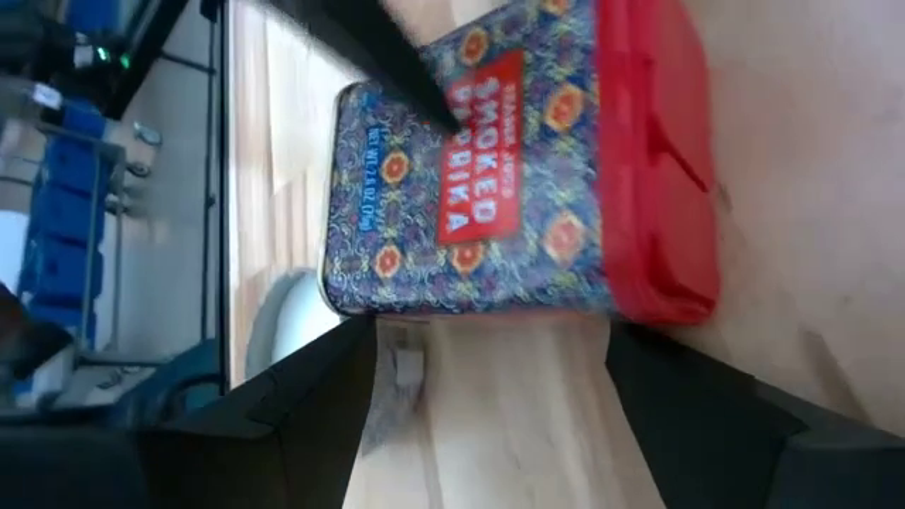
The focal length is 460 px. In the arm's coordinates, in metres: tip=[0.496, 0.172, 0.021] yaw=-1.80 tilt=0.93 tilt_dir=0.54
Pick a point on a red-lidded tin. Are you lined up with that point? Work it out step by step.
Red-lidded tin: at (542, 211)
Going straight down, the gripper lands at: (499, 334)
Gap right in the picture ≈ 0.029 m
Gap up in the picture ≈ 0.018 m
Picture right, in the arm's axes = (cos(yaw), sin(yaw)) = (cos(-1.80), sin(-1.80)) = (-0.227, -0.974)
Picture up, in the arm's axes = (-sin(yaw), cos(yaw)) = (0.974, -0.227)
Move = gap right × picture right + gap up × picture up = 0.029 × (-0.227, -0.974) + 0.018 × (0.974, -0.227) = (0.011, -0.032) m
Goal = tip + move = (0.496, 0.172) + (0.011, -0.032) = (0.507, 0.140) m
Distance to move = √(0.011² + (-0.032)²) = 0.034 m
Lined up (within 0.02 m)? 0.034 ≥ 0.02, so no
